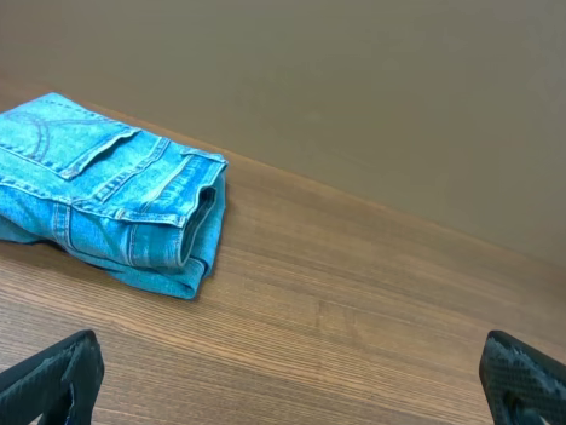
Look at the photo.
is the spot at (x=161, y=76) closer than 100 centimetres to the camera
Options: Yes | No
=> Yes
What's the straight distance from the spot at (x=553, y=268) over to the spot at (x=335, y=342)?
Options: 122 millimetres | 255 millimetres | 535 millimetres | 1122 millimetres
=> 535 millimetres
